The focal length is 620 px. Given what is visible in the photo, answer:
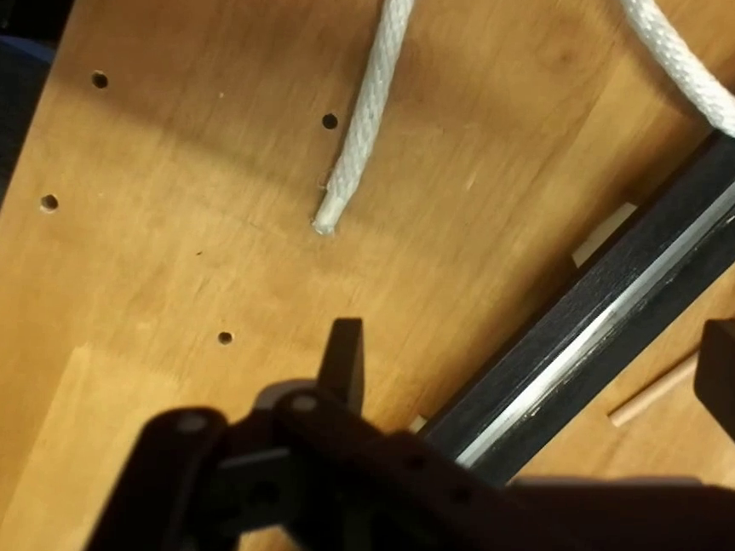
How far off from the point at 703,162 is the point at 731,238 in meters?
0.05

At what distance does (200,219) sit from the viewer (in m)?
0.40

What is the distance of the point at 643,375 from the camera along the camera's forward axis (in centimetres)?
45.4

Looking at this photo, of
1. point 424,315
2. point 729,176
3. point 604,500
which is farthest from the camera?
point 424,315

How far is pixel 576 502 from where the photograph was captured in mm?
90

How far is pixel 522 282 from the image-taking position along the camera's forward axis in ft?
1.40

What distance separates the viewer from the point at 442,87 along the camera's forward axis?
1.256 feet

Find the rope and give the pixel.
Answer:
(373, 101)

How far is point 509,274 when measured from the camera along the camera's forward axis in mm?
424

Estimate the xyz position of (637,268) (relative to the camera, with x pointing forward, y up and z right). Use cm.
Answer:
(36.7, 0.4, 16.4)

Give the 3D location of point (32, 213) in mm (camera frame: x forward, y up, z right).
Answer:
(397, 38, -202)

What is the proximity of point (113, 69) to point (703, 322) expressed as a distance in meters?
0.43

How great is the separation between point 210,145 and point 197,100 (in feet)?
0.09

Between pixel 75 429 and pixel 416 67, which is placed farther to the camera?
pixel 75 429

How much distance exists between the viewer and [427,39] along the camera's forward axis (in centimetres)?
37.4

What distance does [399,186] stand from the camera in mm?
401

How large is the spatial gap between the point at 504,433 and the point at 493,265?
0.11m

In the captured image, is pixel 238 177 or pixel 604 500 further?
pixel 238 177

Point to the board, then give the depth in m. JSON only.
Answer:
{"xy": [680, 277], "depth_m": 0.369}
